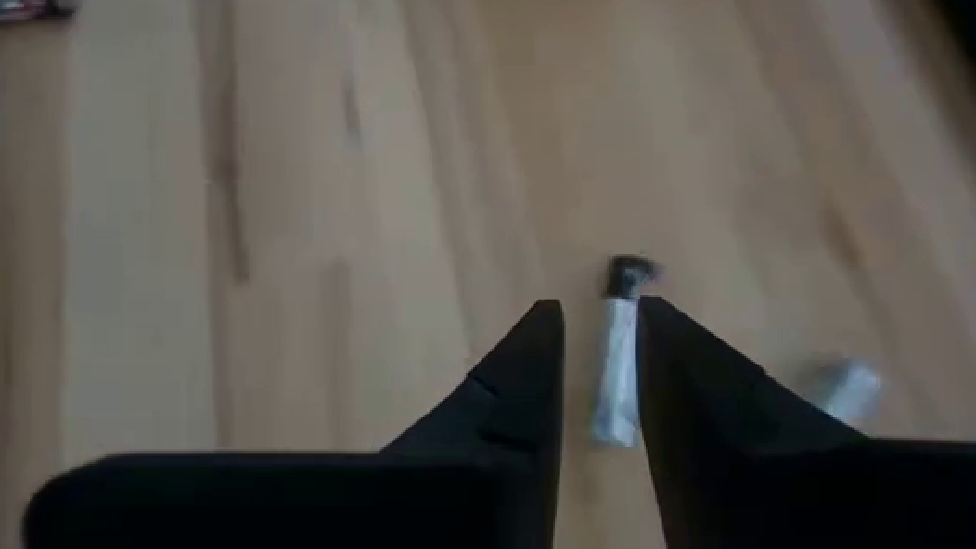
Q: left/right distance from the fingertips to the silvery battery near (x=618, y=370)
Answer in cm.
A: 1.3 centimetres to the right
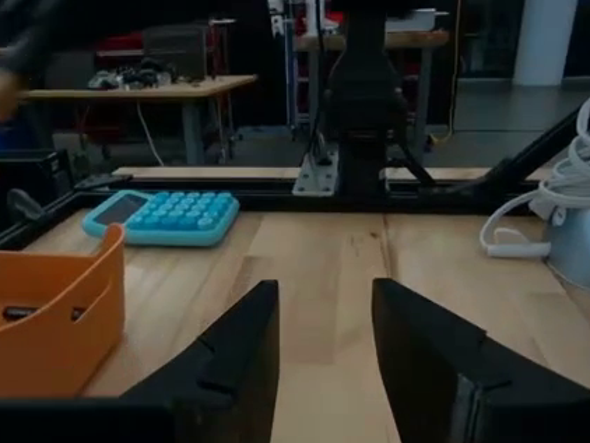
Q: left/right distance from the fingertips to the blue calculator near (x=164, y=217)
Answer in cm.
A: 13.3 centimetres to the left
